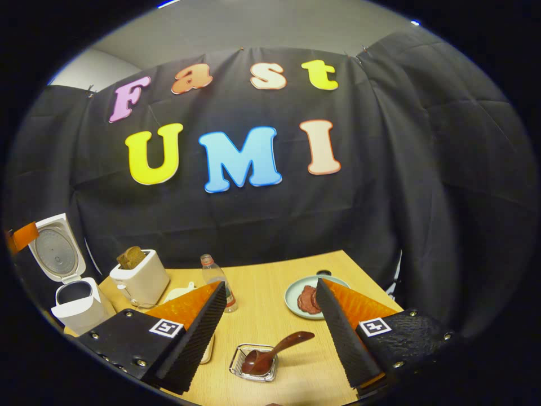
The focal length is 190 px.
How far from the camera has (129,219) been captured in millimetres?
730

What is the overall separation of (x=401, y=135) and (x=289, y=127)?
0.61 m

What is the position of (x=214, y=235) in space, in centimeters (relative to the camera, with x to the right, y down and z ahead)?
(-26.1, 17.2, 81.5)

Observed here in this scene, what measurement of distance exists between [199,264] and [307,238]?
22.17 inches

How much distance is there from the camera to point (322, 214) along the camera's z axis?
0.85 meters

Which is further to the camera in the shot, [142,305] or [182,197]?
[182,197]

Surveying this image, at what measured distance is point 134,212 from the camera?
73.8 cm

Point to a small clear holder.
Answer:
(258, 376)

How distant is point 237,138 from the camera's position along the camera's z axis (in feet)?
2.59

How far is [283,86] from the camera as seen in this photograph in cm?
80.0

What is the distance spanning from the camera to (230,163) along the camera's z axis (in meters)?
0.79

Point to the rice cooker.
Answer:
(72, 270)

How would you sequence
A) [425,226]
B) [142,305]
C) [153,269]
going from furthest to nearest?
[425,226], [153,269], [142,305]

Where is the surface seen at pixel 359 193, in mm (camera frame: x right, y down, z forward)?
(457, -56, 854)

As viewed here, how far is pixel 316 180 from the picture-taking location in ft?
2.74

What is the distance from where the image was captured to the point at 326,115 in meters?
0.82

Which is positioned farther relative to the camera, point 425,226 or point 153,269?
point 425,226

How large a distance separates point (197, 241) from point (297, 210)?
50.4 centimetres

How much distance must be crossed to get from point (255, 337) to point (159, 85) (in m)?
1.32
